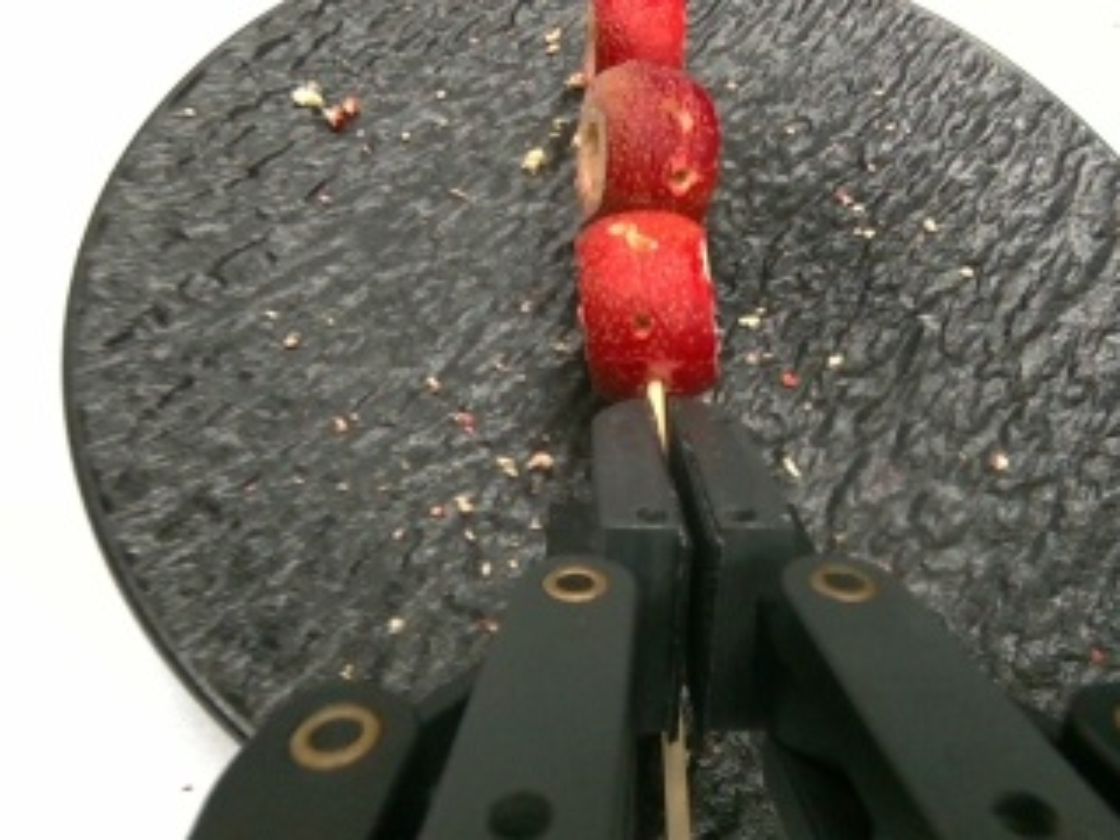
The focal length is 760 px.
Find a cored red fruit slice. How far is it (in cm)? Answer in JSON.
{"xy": [645, 313], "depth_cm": 10.6}
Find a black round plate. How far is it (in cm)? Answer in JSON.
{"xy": [327, 341], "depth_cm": 13.2}
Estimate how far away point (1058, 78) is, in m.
0.22
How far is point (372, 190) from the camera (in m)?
0.15
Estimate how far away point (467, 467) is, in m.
0.13
